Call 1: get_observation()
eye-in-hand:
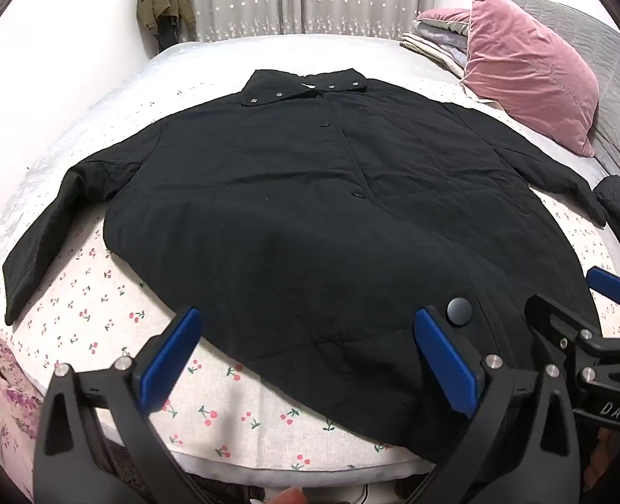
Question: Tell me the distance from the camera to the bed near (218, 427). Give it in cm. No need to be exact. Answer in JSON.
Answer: {"answer_cm": 14}

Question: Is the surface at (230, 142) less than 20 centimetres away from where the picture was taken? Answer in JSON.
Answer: {"answer": false}

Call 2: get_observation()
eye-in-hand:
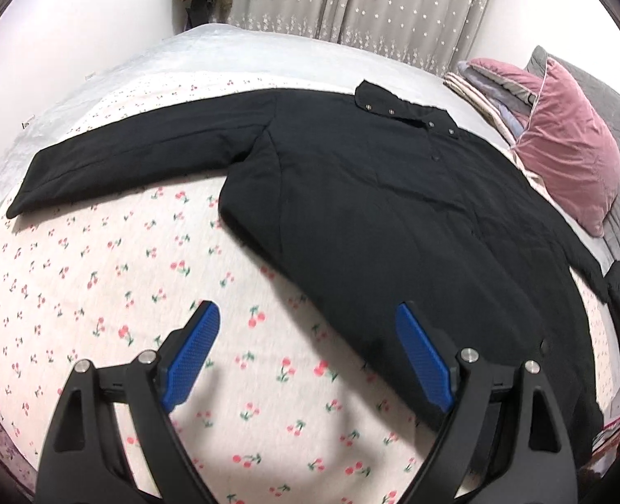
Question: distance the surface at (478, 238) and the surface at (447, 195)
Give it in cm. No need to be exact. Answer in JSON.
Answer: {"answer_cm": 7}

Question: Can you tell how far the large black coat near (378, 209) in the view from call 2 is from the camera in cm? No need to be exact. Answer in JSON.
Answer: {"answer_cm": 21}

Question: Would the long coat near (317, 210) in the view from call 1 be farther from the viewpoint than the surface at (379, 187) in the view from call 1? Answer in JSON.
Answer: {"answer": false}

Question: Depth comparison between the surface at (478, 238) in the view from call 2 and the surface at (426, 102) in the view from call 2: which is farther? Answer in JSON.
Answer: {"answer": "surface at (426, 102) in the view from call 2"}

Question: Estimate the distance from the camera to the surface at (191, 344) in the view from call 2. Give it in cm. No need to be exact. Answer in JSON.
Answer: {"answer_cm": 8}

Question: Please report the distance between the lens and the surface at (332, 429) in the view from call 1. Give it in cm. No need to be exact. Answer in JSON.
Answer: {"answer_cm": 14}

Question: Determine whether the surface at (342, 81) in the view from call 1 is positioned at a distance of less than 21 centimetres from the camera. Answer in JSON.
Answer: {"answer": false}

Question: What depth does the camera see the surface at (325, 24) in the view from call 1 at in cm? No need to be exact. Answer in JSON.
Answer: {"answer_cm": 156}

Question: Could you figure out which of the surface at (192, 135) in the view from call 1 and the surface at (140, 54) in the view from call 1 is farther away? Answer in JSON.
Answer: {"answer": "surface at (140, 54) in the view from call 1"}

